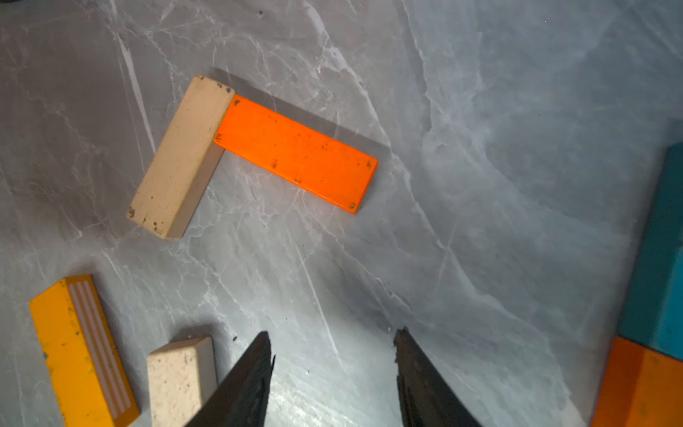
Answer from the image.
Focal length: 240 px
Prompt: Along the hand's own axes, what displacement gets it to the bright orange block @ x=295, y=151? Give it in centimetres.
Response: left by 2.2 cm / up by 5.6 cm / forward by 6.4 cm

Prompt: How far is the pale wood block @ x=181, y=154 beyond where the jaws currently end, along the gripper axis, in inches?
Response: about 2.8 in

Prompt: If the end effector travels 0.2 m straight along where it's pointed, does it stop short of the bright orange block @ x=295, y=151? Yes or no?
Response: no

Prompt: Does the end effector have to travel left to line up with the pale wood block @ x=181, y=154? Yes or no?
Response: yes

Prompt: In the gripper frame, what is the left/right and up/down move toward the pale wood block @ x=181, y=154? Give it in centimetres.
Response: left by 8.8 cm / up by 5.2 cm

